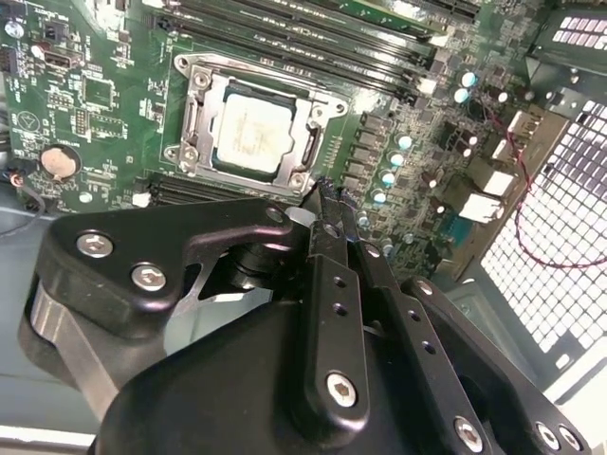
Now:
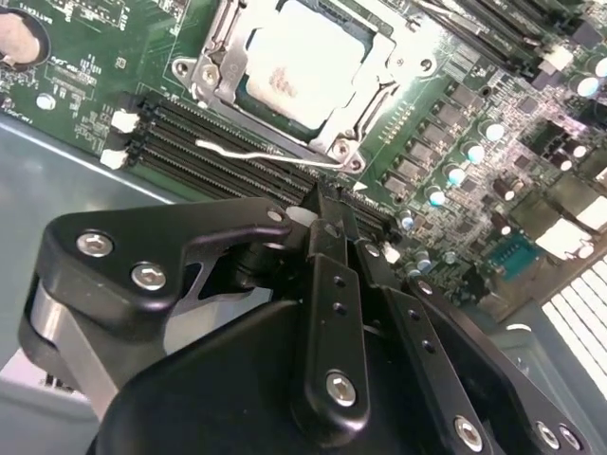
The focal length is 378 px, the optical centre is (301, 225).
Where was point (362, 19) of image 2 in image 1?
[283, 93]
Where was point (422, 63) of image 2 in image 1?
[337, 108]
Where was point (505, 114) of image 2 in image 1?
[411, 126]
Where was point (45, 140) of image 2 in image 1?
hidden
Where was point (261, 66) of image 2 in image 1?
[223, 140]
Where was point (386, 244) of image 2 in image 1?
hidden
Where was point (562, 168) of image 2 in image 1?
[465, 154]
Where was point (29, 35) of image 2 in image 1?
[67, 158]
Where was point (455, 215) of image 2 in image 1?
[401, 206]
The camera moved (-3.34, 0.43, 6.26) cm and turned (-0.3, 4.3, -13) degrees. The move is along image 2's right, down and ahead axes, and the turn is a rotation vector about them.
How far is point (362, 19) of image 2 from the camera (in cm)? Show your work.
Match in image 1: (283, 93)
Lens distortion: small
With the camera's turn undone = (283, 93) rotated by (0.3, -4.3, 13) degrees = (285, 86)
Parallax in x = 285 − 362 = -77 px
Pixels from centre = 285 − 301 = -16 px
Depth = (focal length × move right − pixels from centre × move ahead) ÷ parallax = (378 × (-3.34) − (-16) × 6.26) ÷ (-77) = (-1262.52 − (-100.16)) ÷ (-77) = -1162.36 ÷ (-77) = 15.1 cm
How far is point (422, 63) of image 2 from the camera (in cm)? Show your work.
Match in image 1: (337, 108)
Lens distortion: small
With the camera's turn undone = (337, 108) rotated by (0.3, -4.3, 13) degrees = (334, 115)
Parallax in x = 334 − 422 = -88 px
Pixels from centre = 334 − 301 = 33 px
Depth = (focal length × move right − pixels from centre × move ahead) ÷ parallax = (378 × (-3.34) − 33 × 6.26) ÷ (-88) = (-1262.52 − 206.58) ÷ (-88) = -1469.1 ÷ (-88) = 16.7 cm
